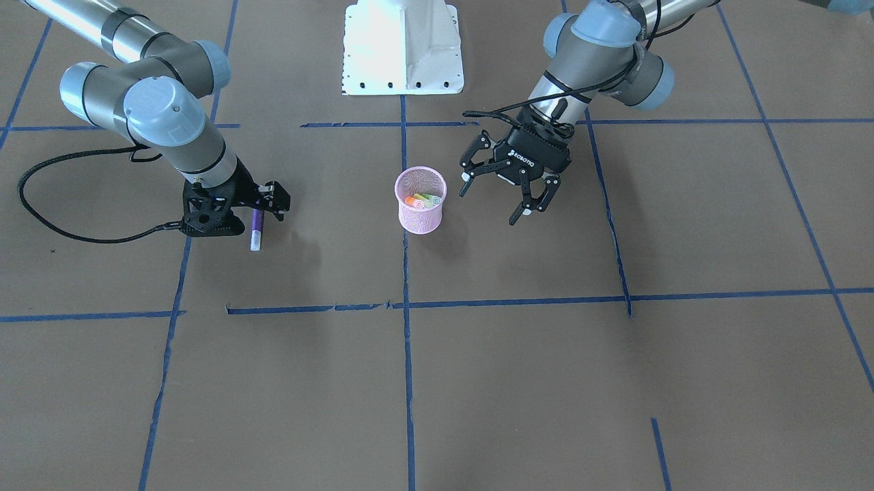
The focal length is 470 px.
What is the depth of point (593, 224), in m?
0.918
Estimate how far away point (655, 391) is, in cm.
78.8
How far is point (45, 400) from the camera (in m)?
0.750
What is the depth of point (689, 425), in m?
0.773
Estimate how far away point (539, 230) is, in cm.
90.9
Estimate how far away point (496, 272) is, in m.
0.868
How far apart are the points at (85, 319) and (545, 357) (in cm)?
78.9
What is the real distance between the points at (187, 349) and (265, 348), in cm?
12.8
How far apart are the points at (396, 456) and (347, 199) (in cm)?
47.2
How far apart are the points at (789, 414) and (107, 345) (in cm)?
113.8
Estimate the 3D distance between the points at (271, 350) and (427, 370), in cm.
26.4
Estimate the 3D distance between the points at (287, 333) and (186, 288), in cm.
20.2
